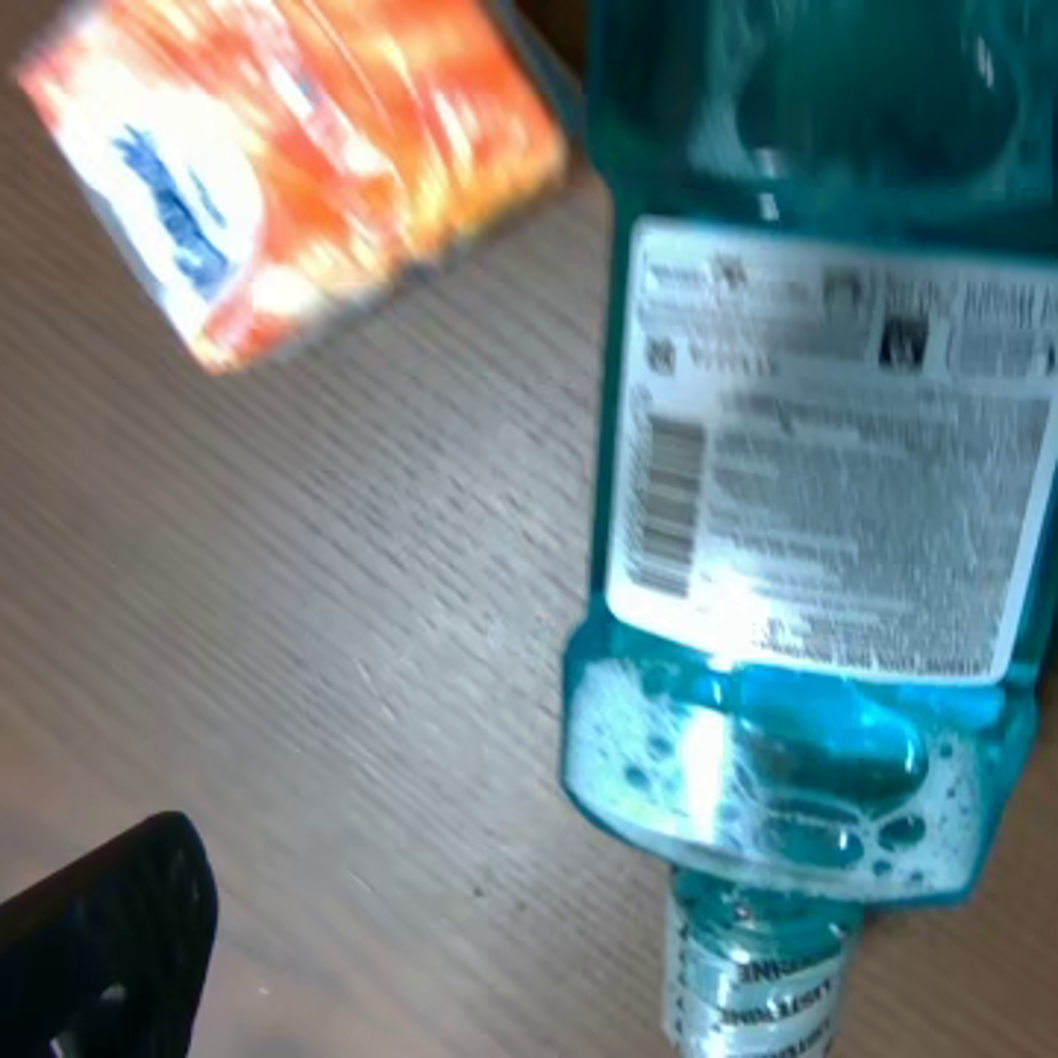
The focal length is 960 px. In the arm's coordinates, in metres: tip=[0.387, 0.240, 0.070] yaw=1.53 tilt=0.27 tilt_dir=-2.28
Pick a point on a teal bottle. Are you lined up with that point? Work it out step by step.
Teal bottle: pixel (900, 171)
Where the gripper would land: (726, 709)
Gap right in the picture: about 0.018 m
Gap up in the picture: about 0.070 m
Picture right, in the arm's axes = (cos(yaw), sin(yaw)) = (cos(1.53), sin(1.53)) = (0.041, 0.999)
Picture up, in the arm's axes = (-sin(yaw), cos(yaw)) = (-0.999, 0.041)
Move = gap right * picture right + gap up * picture up = 0.018 * (0.041, 0.999) + 0.070 * (-0.999, 0.041) = (-0.069, 0.021) m
Target = tip + move = (0.387, 0.240) + (-0.069, 0.021) = (0.318, 0.261) m
Length of the move = sqrt((-0.069)^2 + 0.021^2) = 0.072 m
Lined up (within 0.02 m)? 0.072 >= 0.02, so no
